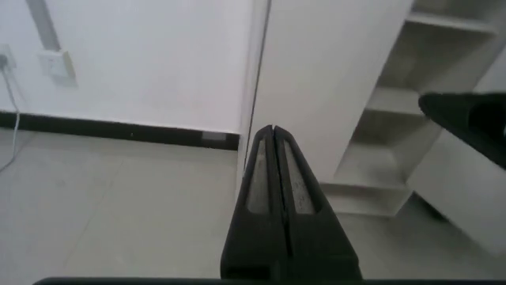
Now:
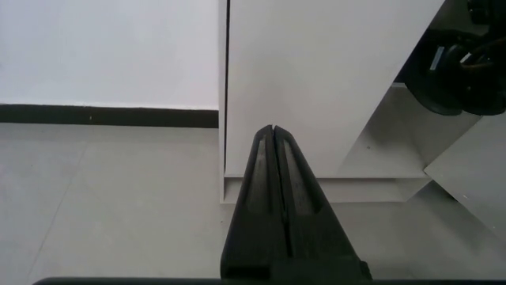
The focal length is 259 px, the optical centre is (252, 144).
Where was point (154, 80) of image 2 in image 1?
[190, 105]
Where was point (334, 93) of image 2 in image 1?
[330, 107]
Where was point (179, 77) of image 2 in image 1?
[210, 104]
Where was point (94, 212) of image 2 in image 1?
[132, 206]
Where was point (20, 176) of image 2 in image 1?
[72, 175]
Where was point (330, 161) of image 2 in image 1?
[328, 166]
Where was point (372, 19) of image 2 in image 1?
[353, 58]
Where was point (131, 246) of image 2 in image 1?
[162, 234]
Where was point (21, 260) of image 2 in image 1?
[72, 238]
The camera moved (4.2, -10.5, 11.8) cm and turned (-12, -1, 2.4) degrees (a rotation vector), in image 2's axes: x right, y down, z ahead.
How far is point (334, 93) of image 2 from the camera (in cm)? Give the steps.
In image 1: (330, 107)
Lens distortion: small
Corrected for the turn = (330, 107) rotated by (12, 1, -2.4) degrees = (337, 45)
Disparity in y = 45 − 93 = -48 px
Pixels from centre = 45 − 144 = -99 px
Depth = (focal length × move down − pixels from centre × move ahead) / disparity = (259 × (-10.5) − (-99) × 11.8) / (-48) = (-2719.5 − (-1168.2)) / (-48) = -1551.3 / (-48) = 32.3 cm
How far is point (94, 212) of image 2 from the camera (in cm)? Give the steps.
In image 1: (132, 206)
Lens distortion: small
Corrected for the turn = (132, 206) rotated by (12, 1, -2.4) degrees = (142, 155)
Disparity in y = 155 − 212 = -57 px
Pixels from centre = 155 − 144 = 11 px
Depth = (focal length × move down − pixels from centre × move ahead) / disparity = (259 × (-10.5) − 11 × 11.8) / (-57) = (-2719.5 − 129.8) / (-57) = -2849.3 / (-57) = 50.0 cm
